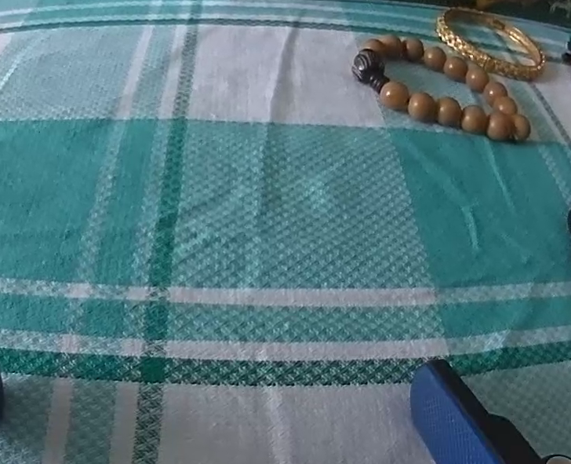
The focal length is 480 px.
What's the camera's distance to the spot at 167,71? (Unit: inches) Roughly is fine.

7 inches

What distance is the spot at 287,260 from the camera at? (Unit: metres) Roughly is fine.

0.14 metres

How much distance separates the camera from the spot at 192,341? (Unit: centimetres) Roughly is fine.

12 centimetres

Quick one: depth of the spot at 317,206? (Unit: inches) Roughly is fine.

6 inches

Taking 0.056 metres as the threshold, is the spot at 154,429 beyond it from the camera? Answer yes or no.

Yes

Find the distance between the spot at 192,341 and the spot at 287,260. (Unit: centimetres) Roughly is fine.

4 centimetres

